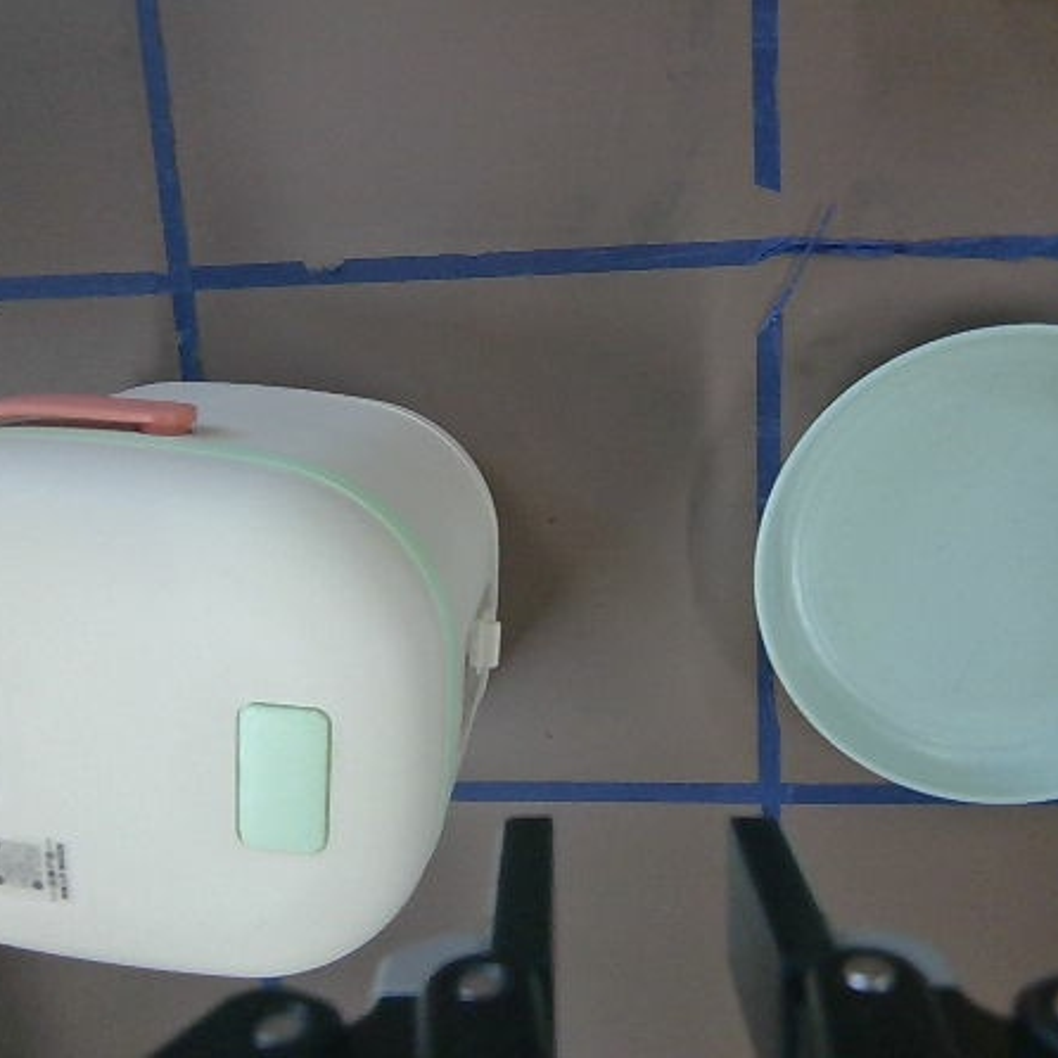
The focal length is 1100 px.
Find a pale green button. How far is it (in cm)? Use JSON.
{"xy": [281, 738], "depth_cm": 30.3}
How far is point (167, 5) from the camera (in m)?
0.436
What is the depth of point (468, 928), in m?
0.528
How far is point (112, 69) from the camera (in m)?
0.444
